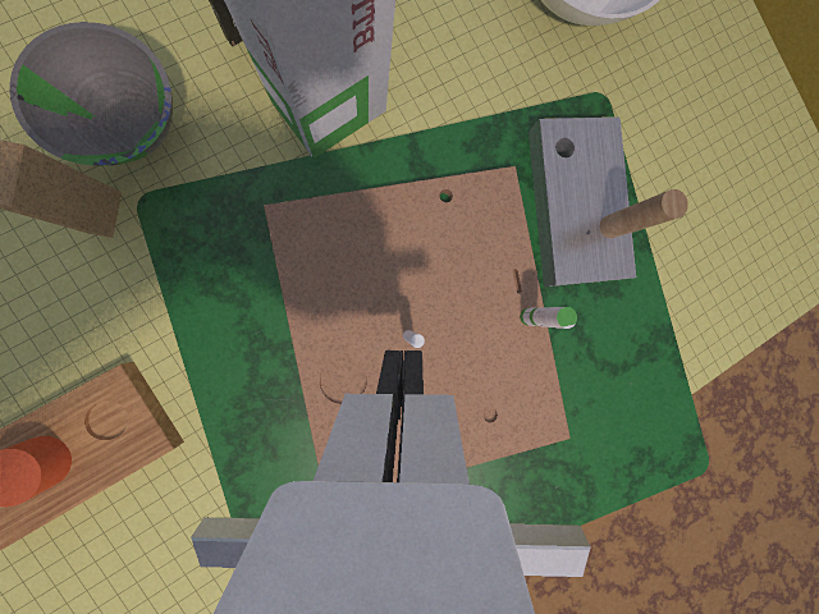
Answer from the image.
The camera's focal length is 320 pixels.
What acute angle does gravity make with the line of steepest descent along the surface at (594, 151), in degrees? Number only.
90
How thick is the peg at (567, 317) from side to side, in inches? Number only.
0.5
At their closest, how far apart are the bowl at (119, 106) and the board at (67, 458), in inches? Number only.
4.8
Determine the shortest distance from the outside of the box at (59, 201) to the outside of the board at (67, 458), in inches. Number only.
3.3
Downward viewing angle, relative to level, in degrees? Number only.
83
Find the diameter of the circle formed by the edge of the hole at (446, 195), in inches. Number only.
0.4
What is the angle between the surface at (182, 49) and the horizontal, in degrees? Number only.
0
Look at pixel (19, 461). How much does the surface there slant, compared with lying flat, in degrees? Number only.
0
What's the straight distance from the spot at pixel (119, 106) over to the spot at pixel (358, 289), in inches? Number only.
8.0
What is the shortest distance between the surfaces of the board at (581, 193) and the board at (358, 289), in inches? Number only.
0.3
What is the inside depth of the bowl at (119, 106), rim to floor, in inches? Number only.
1.3
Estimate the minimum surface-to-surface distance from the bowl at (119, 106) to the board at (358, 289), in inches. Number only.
2.6
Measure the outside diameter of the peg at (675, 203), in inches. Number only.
0.7
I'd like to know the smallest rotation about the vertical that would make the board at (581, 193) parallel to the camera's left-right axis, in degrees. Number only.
84
